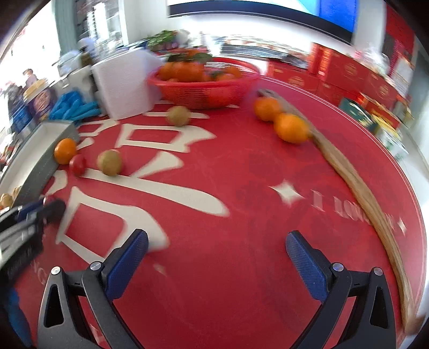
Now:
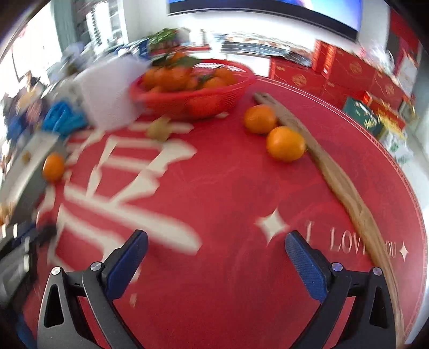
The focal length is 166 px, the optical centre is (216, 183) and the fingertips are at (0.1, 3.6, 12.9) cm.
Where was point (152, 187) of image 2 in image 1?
[174, 165]
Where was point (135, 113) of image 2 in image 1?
[150, 103]
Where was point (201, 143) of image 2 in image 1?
[216, 128]
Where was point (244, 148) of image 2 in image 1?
[255, 132]
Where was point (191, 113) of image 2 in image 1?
[206, 102]
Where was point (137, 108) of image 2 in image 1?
[153, 97]
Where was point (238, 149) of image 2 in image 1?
[249, 133]
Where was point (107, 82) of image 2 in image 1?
[124, 72]
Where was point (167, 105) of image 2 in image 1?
[185, 94]
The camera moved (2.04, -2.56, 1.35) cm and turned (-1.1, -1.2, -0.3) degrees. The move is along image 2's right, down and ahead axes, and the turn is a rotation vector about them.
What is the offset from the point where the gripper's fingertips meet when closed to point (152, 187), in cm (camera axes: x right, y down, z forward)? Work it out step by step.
Same point in image 1: (174, 165)
Lens distortion: small
Without the rotation = (174, 165) rotated by (1.1, 1.2, 0.3) degrees = (178, 162)
Disparity in x = 178 - 152 = 26 px
Pixels from centre = 178 - 216 = -38 px
Depth = (focal length · move right - pixels from centre · move ahead) / disparity = (166 · 2.04 - (-38) · 1.35) / 26 = (338.64 - (-51.3)) / 26 = 389.94 / 26 = 15.0 cm
Right of the camera ≈ -6.0 cm
Down from the camera ≈ 0.4 cm
Offset = (right, down, depth) - fingertips = (-6.0, 0.4, 15.0) - (0.1, 3.6, 12.9) = (-6.1, -3.2, 2.1) cm
Between the fingers? no
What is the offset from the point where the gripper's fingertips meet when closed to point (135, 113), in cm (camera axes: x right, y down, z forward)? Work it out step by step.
Same point in image 1: (150, 103)
Lens distortion: too large to triangulate
Estimated depth ≈ 20.1 cm
Right of the camera ≈ -11.5 cm
Down from the camera ≈ -9.9 cm
Offset = (right, down, depth) - fingertips = (-11.5, -9.9, 20.1) - (0.1, 3.6, 12.9) = (-11.6, -13.5, 7.2) cm
Between the fingers? no
